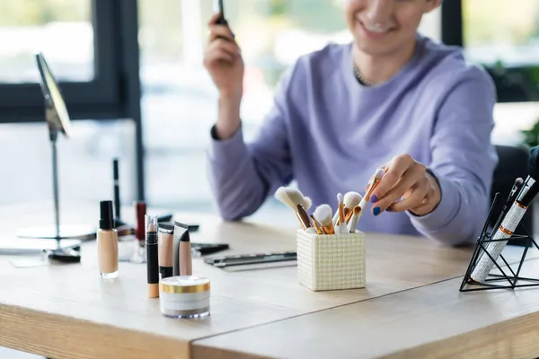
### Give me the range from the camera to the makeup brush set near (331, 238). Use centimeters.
192.0 cm or so.

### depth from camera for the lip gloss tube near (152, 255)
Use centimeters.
Somewhere near 190.2 cm.

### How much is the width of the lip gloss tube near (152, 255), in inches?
0.6 in wide.

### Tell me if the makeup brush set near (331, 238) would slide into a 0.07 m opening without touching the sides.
No.

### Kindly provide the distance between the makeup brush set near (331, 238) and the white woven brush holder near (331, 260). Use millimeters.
They're about 32 mm apart.

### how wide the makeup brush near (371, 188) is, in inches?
0.5 in

